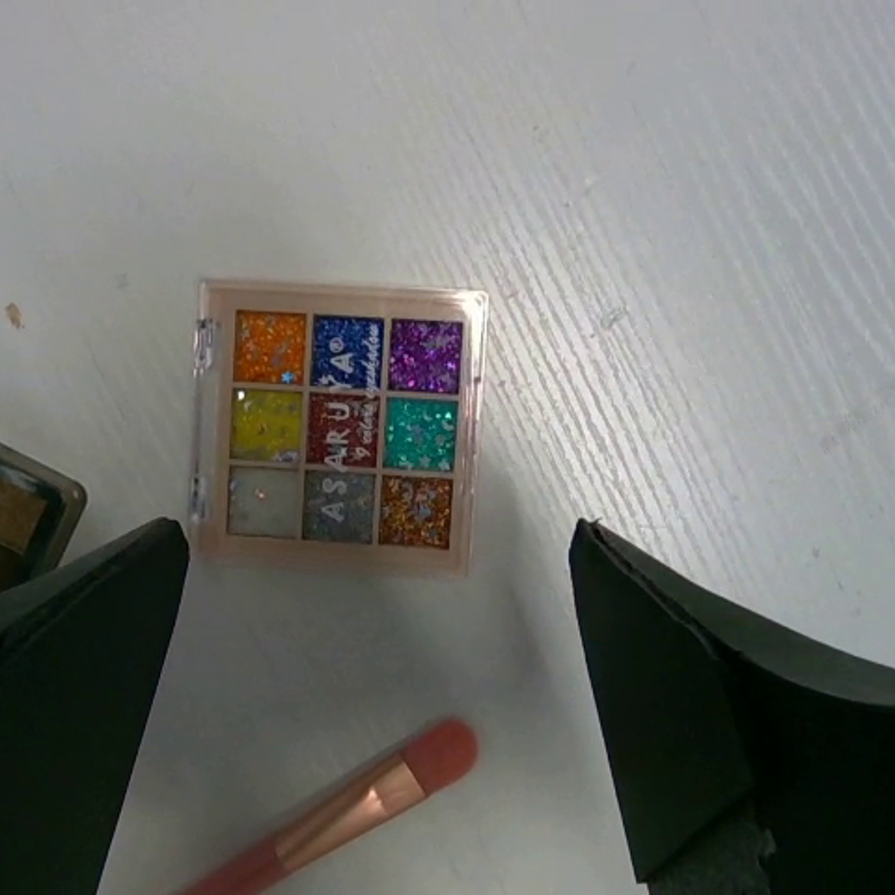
Which side would I find the square multicolour glitter palette @ (338, 392) on relative to my fingers, left or right?
Options: right | left
left
What distance along the pointing axis separates the jaws from the square multicolour glitter palette @ (338, 392)?
Options: 1.8 inches | 1.0 inches | 0.3 inches | 0.5 inches
1.8 inches
How far away is the makeup brush @ (440, 754) from the hand's fingertips?
Options: 2.9 inches | 13.4 inches | 6.2 inches | 29.2 inches
2.9 inches
